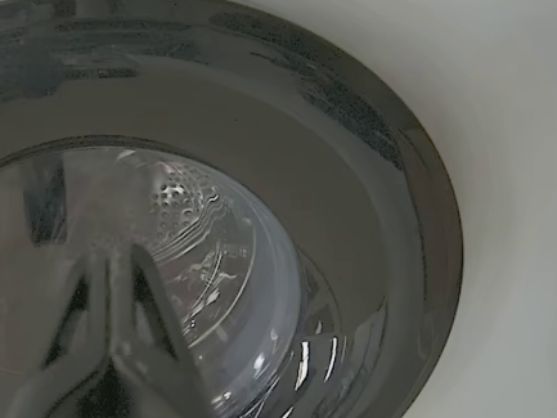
estimated depth of the surface at x=68, y=102 (metres) ... 0.305
viewer distance to the surface at x=203, y=140 (metres) ... 0.340
the surface at x=405, y=333 distance to camera (metres) ... 0.468
depth at the surface at x=353, y=180 (metres) ... 0.383
the surface at x=472, y=7 depth estimate (metres) ... 0.383
